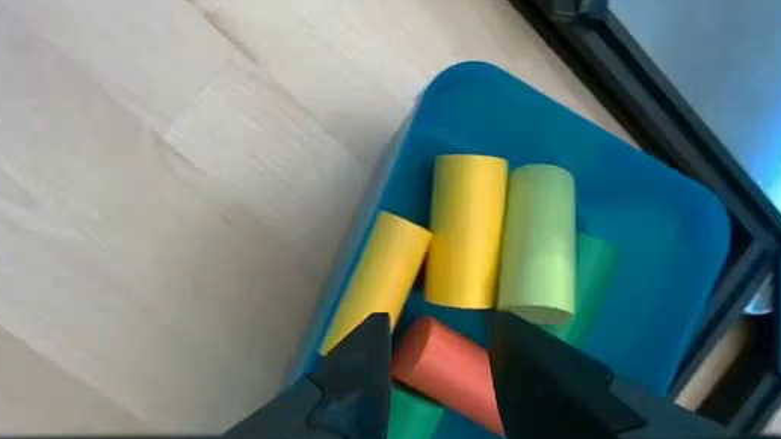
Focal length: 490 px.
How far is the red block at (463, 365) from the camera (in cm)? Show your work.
Real size ~ 2.8 cm
Opposite edges: (442, 405), (475, 344)
Size in the image = sqrt((475 - 442)**2 + (405 - 344)**2) = 69 px
Distance = focal length * real size / size in the image = 490 * 2.8 / 69 = 19.9 cm
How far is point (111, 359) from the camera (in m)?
0.195
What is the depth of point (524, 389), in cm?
8.4
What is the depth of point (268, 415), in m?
0.063
